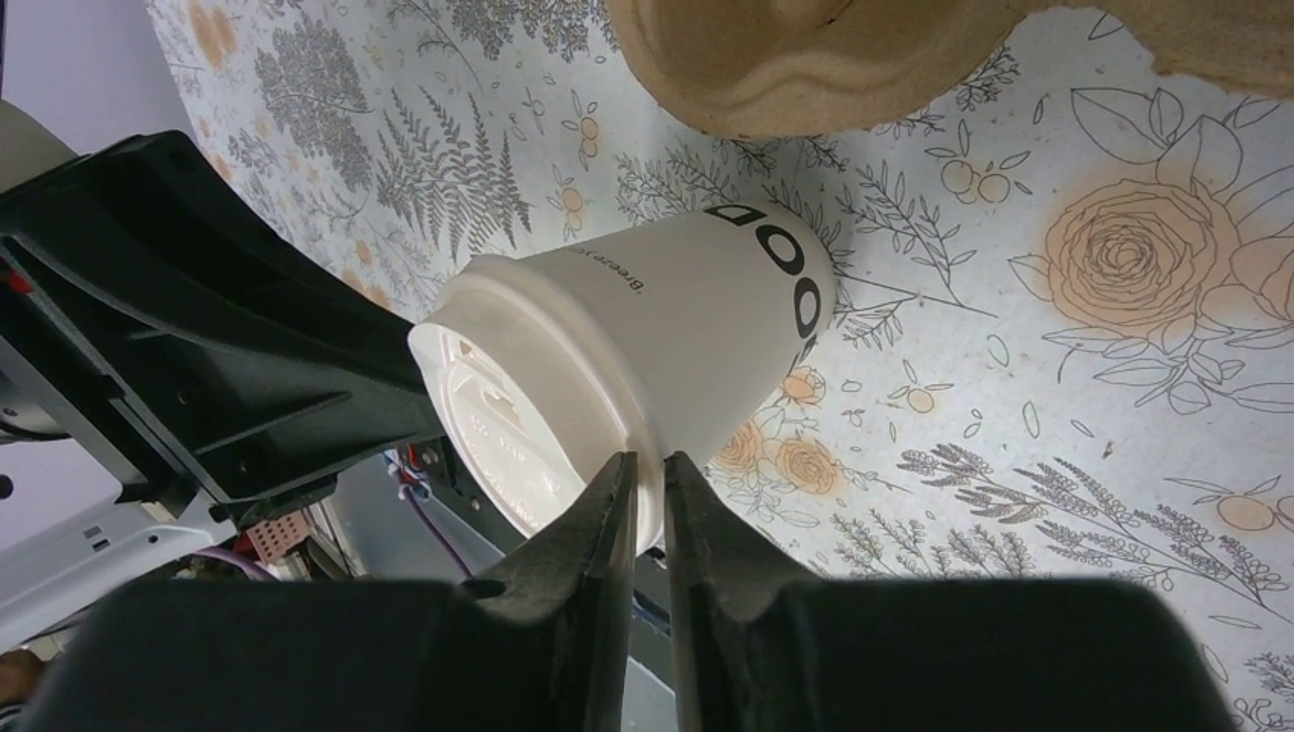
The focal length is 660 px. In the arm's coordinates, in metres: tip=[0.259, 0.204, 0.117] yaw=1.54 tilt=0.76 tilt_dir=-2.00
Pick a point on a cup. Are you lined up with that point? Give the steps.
Cup: pixel (605, 346)
Going straight down, the gripper lands at: (703, 414)
Error right in the image ≈ -0.014 m
Error up in the image ≈ 0.022 m
Image right, in the arm's axes = (cos(yaw), sin(yaw)) = (cos(1.54), sin(1.54)) = (0.031, 1.000)
Image up, in the arm's axes = (-sin(yaw), cos(yaw)) = (-1.000, 0.031)
Move = error right * image right + error up * image up = -0.014 * (0.031, 1.000) + 0.022 * (-1.000, 0.031) = (-0.022, -0.013) m
Goal = tip + move = (0.259, 0.204) + (-0.022, -0.013) = (0.237, 0.191) m
Distance to move = sqrt((-0.022)^2 + (-0.013)^2) = 0.026 m
Lined up (within 0.02 m)? 0.026 >= 0.02, so no
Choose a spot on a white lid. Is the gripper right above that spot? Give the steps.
White lid: pixel (536, 420)
Going straight down, the gripper lands at: (703, 414)
Error right in the image ≈ -0.021 m
Error up in the image ≈ 0.007 m
Image right, in the arm's axes = (cos(yaw), sin(yaw)) = (cos(1.54), sin(1.54)) = (0.031, 1.000)
Image up, in the arm's axes = (-sin(yaw), cos(yaw)) = (-1.000, 0.031)
Move = error right * image right + error up * image up = -0.021 * (0.031, 1.000) + 0.007 * (-1.000, 0.031) = (-0.008, -0.021) m
Goal = tip + move = (0.259, 0.204) + (-0.008, -0.021) = (0.251, 0.183) m
Distance to move = sqrt((-0.008)^2 + (-0.021)^2) = 0.022 m
Lined up (within 0.02 m)? 0.022 >= 0.02, so no
